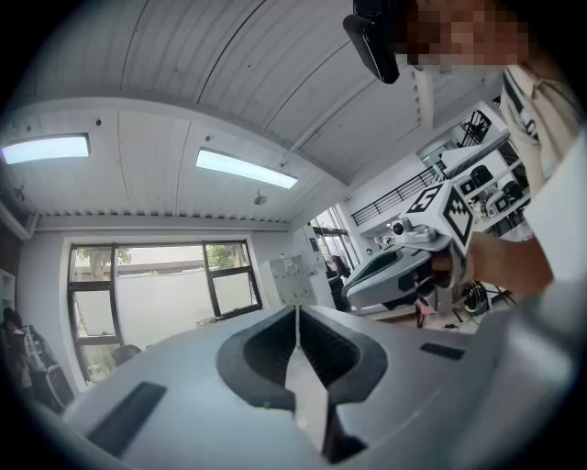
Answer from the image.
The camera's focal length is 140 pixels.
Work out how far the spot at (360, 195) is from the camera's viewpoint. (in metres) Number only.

7.46

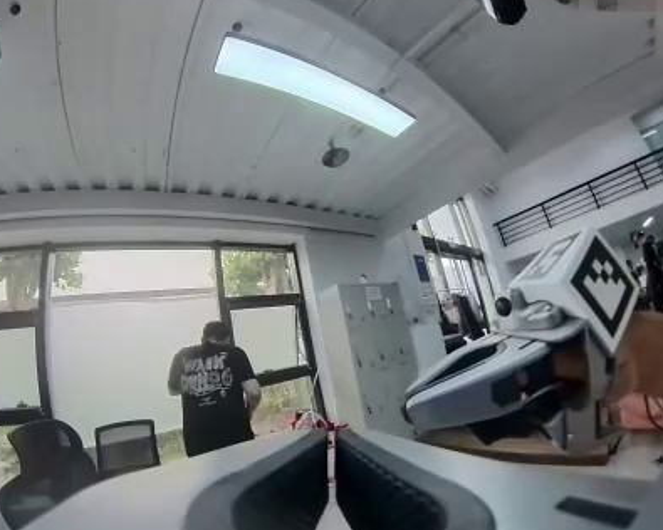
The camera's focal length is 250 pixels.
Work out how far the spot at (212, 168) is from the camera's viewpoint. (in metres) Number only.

2.06

